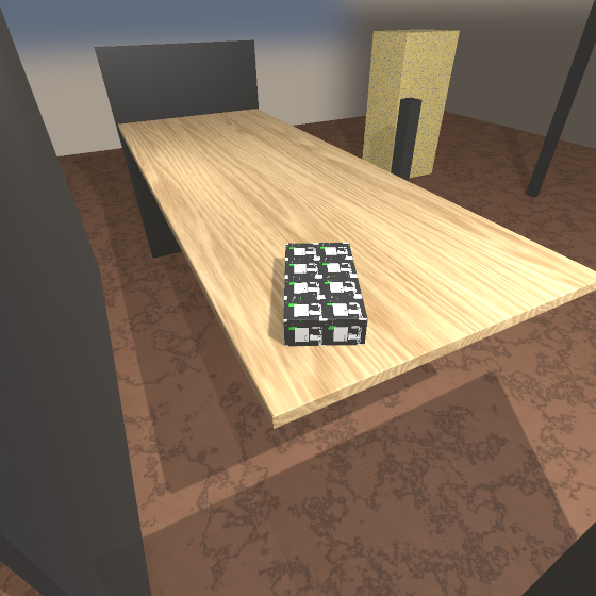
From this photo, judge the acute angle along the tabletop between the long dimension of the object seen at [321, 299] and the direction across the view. Around 89 degrees
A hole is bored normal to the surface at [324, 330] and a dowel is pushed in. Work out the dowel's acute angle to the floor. Around 0 degrees
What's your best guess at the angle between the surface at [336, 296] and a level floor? Around 0 degrees
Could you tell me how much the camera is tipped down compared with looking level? Around 37 degrees
